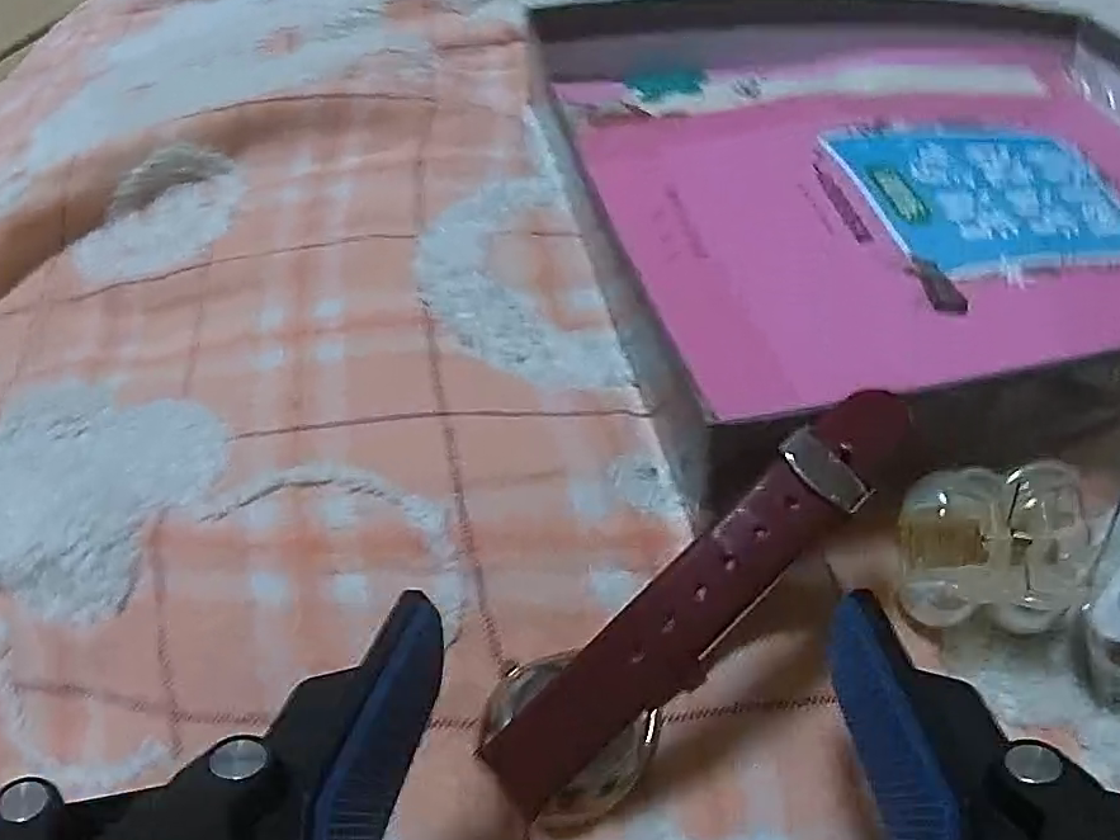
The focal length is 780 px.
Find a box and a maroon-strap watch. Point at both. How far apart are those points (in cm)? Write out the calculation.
Box: pixel (762, 283), depth: about 22.4 cm
Maroon-strap watch: pixel (650, 655), depth: about 11.8 cm
Gap in the image plane: about 8.4 cm
Depth gap = 22.4 - 11.8 = 10.6 cm
Straight-line distance = sqrt(gap in the image plane^2 + depth gap^2) = sqrt(8.4^2 + 10.6^2) = 13.5 cm
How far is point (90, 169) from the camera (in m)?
0.24
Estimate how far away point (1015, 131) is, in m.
0.29
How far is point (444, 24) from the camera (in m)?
0.35
